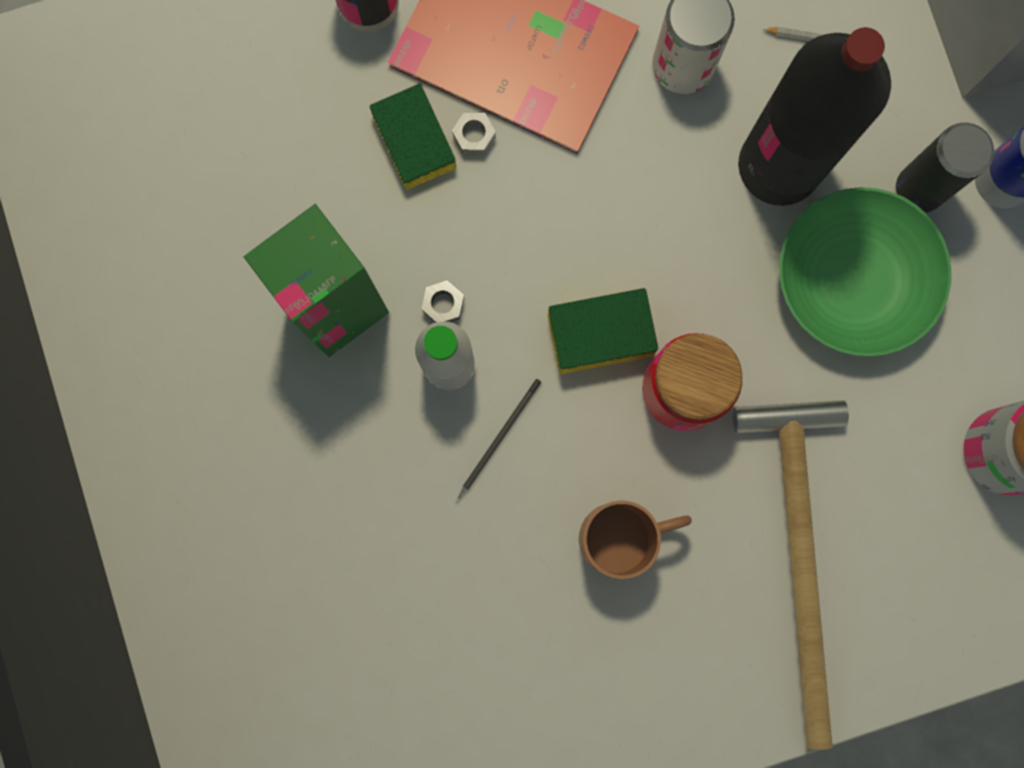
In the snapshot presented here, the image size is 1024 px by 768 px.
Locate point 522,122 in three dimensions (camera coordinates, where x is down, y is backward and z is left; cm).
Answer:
(-27.0, -126.7, -1.1)

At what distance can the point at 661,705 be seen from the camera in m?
1.206

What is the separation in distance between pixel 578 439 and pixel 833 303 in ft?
0.967

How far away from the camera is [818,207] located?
4.044 feet

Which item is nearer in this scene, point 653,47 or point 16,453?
point 16,453

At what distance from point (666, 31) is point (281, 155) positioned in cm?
41.2

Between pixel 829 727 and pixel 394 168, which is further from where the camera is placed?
pixel 394 168

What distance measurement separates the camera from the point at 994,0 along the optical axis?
1.159 meters

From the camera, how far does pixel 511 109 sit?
4.163 feet

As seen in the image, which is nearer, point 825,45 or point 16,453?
point 825,45

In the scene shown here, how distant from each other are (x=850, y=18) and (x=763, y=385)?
0.402 metres

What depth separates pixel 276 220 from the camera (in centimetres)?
126.7

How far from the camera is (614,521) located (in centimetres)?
122.4

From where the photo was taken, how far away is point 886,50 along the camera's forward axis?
1.288 metres

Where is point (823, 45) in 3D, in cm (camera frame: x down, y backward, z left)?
(-28.0, -101.7, -25.8)

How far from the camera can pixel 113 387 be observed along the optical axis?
1246mm

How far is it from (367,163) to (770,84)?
16.86 inches
